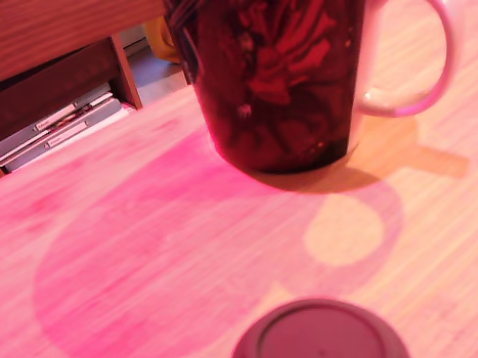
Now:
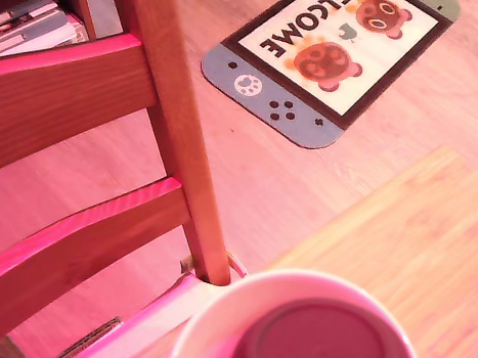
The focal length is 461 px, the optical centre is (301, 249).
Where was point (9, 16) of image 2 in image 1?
[74, 107]
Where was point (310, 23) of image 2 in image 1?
hidden
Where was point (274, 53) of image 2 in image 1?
hidden
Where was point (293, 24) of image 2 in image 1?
hidden
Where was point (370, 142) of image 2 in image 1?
hidden
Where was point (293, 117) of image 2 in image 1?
hidden
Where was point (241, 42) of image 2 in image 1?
hidden
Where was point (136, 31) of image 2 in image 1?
out of view
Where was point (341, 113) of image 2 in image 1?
hidden
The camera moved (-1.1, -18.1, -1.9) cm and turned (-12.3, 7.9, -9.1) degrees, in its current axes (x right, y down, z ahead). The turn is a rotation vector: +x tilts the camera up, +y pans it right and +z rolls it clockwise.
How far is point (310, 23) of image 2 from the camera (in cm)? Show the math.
Match in image 1: hidden, so can't triangulate
Estimated depth ≈ 145.4 cm
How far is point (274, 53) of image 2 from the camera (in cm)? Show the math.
Match in image 1: hidden, so can't triangulate
Estimated depth ≈ 137.4 cm
